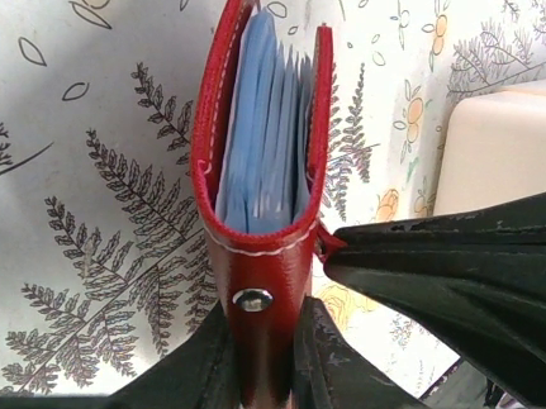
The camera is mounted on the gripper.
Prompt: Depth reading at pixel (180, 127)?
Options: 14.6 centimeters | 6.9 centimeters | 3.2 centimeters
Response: 14.6 centimeters

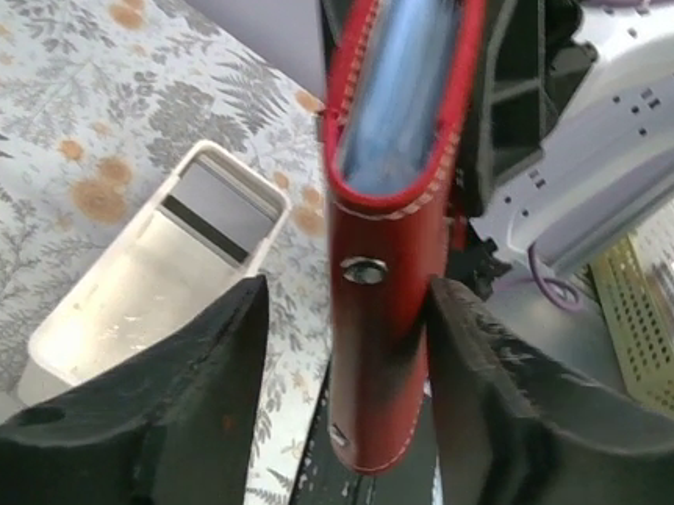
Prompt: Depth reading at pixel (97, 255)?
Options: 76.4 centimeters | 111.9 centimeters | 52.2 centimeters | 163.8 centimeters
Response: 52.2 centimeters

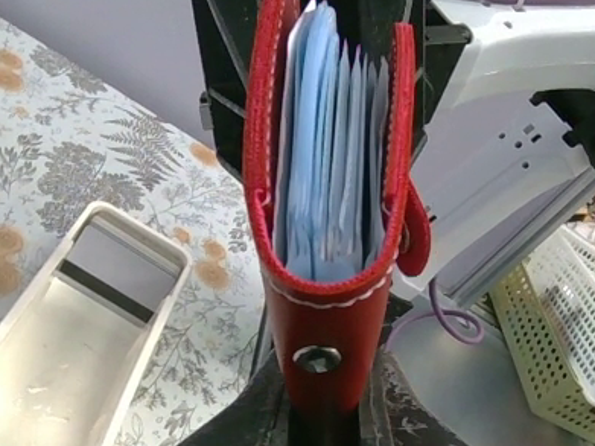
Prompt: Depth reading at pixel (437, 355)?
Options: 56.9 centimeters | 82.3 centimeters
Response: 82.3 centimeters

